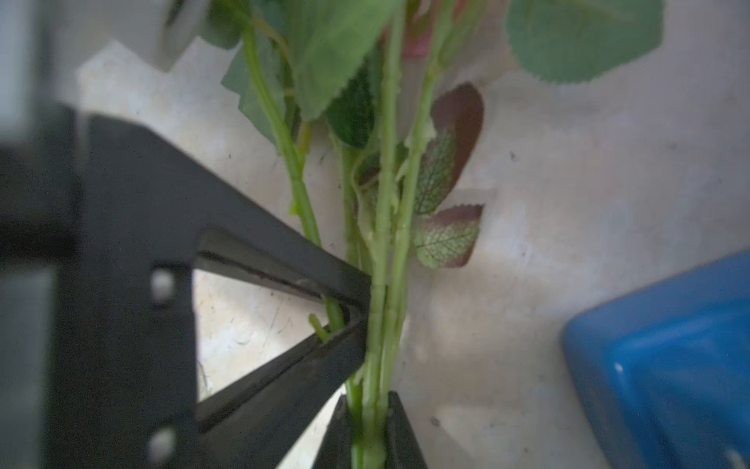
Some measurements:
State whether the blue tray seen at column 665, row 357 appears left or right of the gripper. right
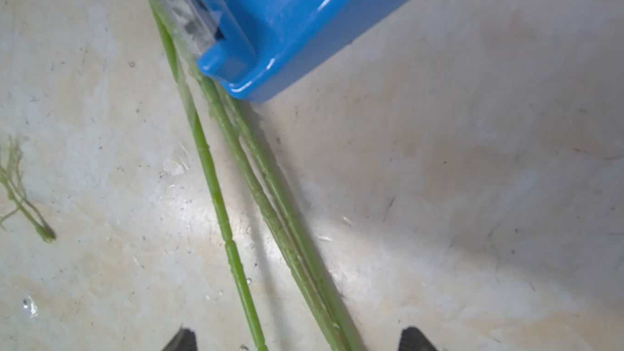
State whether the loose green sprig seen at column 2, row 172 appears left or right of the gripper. left
